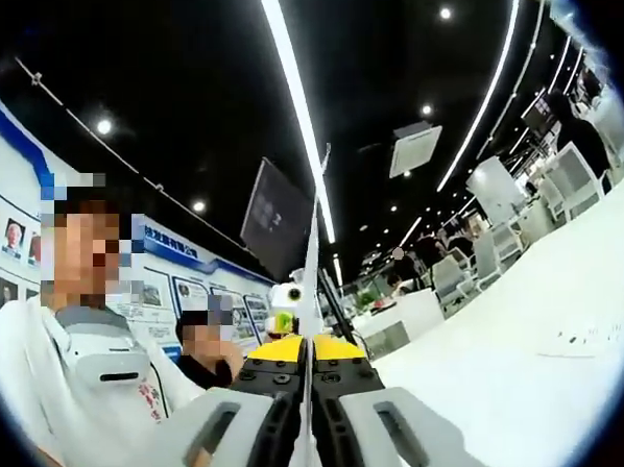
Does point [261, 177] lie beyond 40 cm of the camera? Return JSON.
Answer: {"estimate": true}
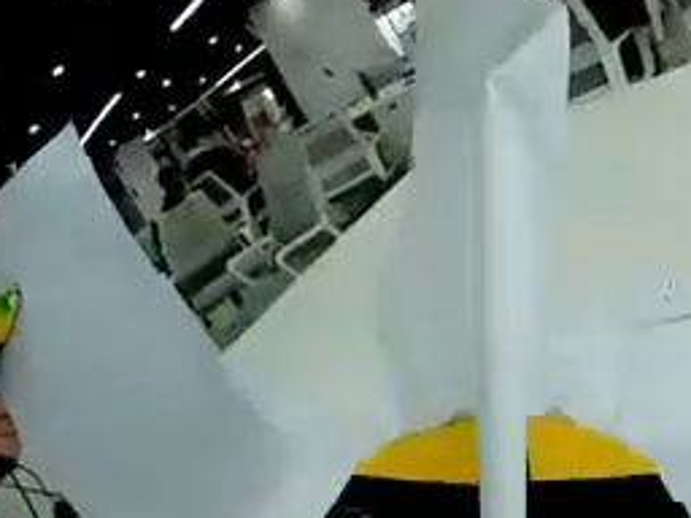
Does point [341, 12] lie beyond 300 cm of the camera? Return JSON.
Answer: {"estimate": true}
